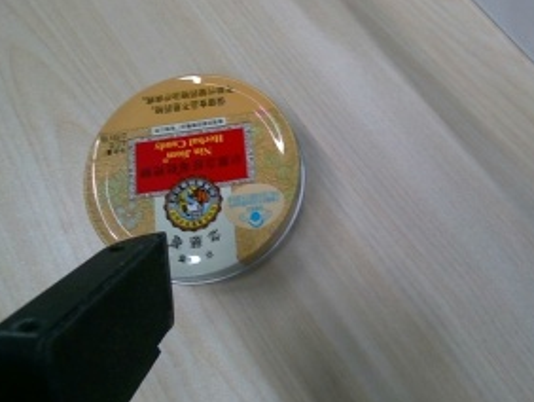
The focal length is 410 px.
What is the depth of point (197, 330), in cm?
14.2
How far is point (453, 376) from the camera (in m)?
0.137
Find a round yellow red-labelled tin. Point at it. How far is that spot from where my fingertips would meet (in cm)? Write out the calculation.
Where the fingertips would meet: at (359, 240), depth ≈ 11.2 cm
Round yellow red-labelled tin: at (195, 171), depth ≈ 13.2 cm
Forward = object depth - fingertip depth = 13.2 - 11.2 = 2.0 cm
Right of the fingertips ≈ -5.1 cm
Down from the fingertips ≈ -2.1 cm
Straight-line distance = √(forward² + right² + down²) = √(2.0² + (-5.1)² + (-2.1)²) = 5.9 cm
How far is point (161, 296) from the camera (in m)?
0.080
